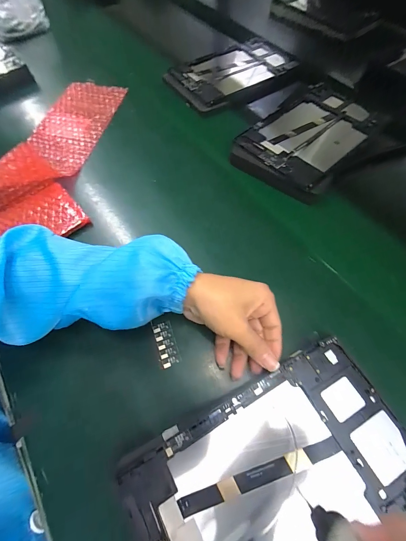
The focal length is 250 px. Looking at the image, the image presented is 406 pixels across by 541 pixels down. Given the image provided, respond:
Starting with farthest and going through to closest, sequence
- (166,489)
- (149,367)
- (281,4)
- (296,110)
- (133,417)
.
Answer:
(281,4) → (296,110) → (149,367) → (133,417) → (166,489)

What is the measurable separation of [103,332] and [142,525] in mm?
173

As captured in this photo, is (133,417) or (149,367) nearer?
(133,417)

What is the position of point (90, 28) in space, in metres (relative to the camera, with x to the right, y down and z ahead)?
(-0.382, -0.821, 0.862)

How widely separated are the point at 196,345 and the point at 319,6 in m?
0.87

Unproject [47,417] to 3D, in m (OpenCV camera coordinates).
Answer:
(-0.159, 0.150, 0.259)

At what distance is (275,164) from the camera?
37.7 centimetres

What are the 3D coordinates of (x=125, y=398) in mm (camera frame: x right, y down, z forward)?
(-80, 132, 261)

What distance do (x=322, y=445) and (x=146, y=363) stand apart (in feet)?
0.60

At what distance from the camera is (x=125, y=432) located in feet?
0.80

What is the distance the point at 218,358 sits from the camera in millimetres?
262

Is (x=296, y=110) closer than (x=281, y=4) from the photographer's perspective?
Yes

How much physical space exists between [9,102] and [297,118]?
0.54 m

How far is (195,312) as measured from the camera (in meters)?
0.24

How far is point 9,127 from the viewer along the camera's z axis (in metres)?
0.48

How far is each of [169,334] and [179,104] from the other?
42.4 centimetres

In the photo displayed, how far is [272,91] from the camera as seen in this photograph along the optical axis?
515 millimetres

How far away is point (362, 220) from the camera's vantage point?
36.8 centimetres

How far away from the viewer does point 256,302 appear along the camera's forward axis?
0.25m

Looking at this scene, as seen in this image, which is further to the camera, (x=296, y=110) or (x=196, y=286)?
(x=296, y=110)

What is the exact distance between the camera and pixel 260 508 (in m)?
0.22

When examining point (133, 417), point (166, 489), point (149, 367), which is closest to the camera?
point (166, 489)

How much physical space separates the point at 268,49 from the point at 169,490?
0.78m
